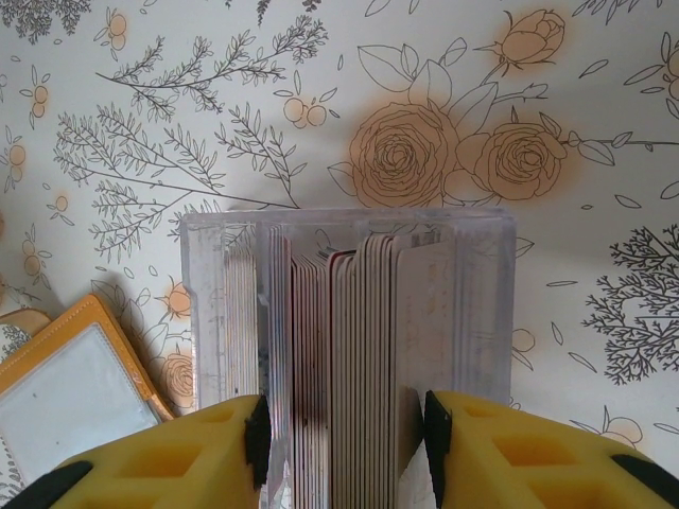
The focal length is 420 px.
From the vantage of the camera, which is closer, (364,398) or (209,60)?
(364,398)

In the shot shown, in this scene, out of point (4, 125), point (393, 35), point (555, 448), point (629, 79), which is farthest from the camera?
point (4, 125)

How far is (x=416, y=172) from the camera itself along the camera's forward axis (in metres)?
0.15

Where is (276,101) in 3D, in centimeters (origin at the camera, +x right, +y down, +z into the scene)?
(-2.7, -6.3, 16.9)

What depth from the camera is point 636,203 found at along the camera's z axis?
0.13m

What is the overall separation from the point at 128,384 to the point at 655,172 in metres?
0.23

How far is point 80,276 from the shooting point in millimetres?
216

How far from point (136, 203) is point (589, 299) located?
0.20m

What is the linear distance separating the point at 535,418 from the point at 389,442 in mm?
30

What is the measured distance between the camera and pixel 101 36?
200 millimetres

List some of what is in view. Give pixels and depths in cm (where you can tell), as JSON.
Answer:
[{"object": "clear slotted stand", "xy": [207, 308]}, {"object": "credit cards", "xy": [350, 350], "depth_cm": 9.0}]

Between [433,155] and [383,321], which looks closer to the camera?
[383,321]

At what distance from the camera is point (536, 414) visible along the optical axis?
0.468 ft

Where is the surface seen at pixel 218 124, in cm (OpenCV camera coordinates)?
(-5.4, -5.6, 18.0)

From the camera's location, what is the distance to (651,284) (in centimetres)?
12.8

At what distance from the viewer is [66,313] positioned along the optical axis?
20.2cm

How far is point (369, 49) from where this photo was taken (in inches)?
6.08

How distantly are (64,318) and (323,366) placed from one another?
0.17m
